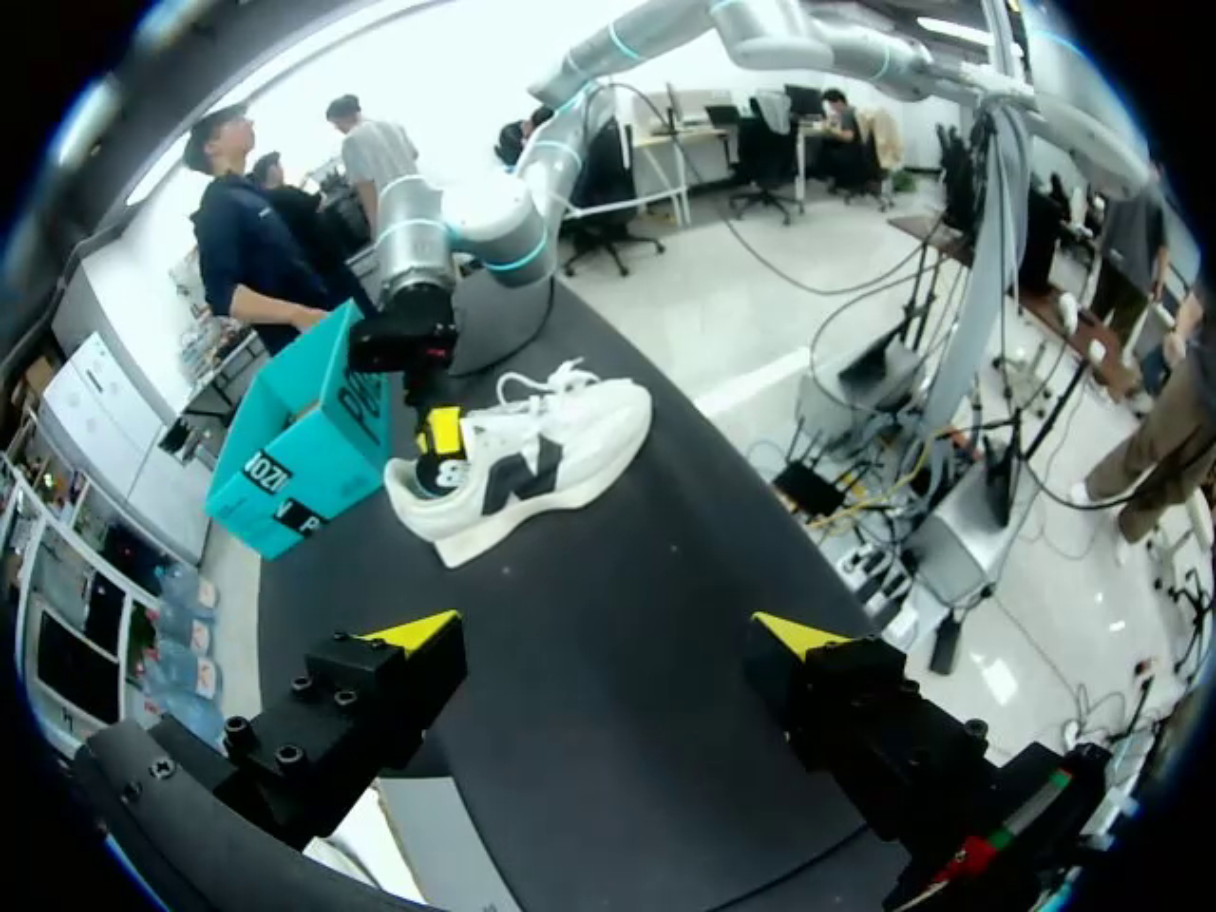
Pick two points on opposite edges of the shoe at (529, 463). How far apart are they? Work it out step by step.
True span ≈ 12.4 cm
Opposite edges: (488, 408), (563, 508)
Span in pixels = √((563 − 488)² + (508 − 408)²) = 125 px
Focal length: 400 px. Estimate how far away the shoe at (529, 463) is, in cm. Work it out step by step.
Depth = focal length × true span ÷ span in pixels = 400 × 12.4 ÷ 125 = 39.7 cm
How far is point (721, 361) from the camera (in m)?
1.66
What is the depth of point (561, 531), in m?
0.40
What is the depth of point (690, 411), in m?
0.46
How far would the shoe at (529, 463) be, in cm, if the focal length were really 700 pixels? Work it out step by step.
Depth = focal length × true span ÷ span in pixels = 700 × 12.4 ÷ 125 = 69.4 cm
